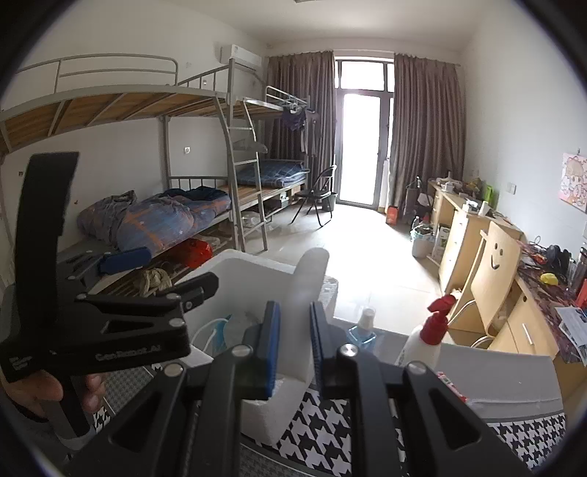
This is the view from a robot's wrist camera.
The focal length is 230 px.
Checking: how far is the surface at (x=351, y=153) from my camera right now?
Approximately 335 centimeters
How far does the black-and-white houndstooth cloth seen at (x=322, y=433) sit from the red trigger seen at (x=427, y=336)?
Approximately 18 centimeters
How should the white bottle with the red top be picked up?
Grip its body and keep it upright.
What's the camera's distance to the bunk bed seen at (x=167, y=150)?
Approximately 201 centimeters
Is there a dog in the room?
No, there isn't one.
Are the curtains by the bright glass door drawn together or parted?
The curtains are parted, with one on each side of the door.
Which is the more distant of the surface at (x=123, y=156) and the black-and-white houndstooth cloth seen at (x=322, y=433)?
The surface at (x=123, y=156)
